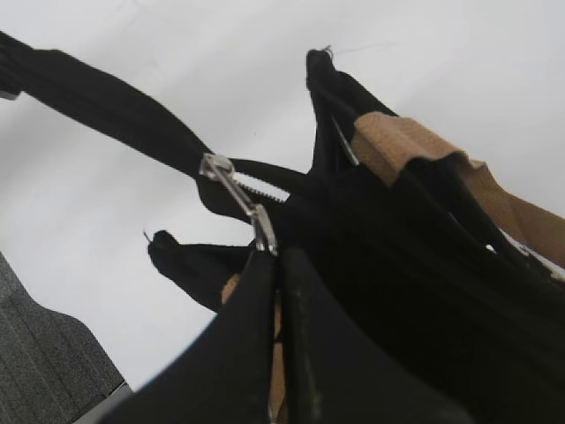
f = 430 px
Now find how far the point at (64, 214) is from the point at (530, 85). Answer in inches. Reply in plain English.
Taking depth into account, the point at (530, 85) and the point at (64, 214) are 16.0 in apart.
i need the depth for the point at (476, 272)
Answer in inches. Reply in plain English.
From the lens, the point at (476, 272) is about 5.9 in away.
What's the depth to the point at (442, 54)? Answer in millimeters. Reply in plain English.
In this image, the depth of the point at (442, 54) is roughly 367 mm.
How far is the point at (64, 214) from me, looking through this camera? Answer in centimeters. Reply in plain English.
From the lens, the point at (64, 214) is about 38.6 cm away.
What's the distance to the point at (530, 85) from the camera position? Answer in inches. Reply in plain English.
The z-distance from the camera to the point at (530, 85) is 13.8 in.
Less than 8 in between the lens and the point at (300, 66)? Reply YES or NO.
NO
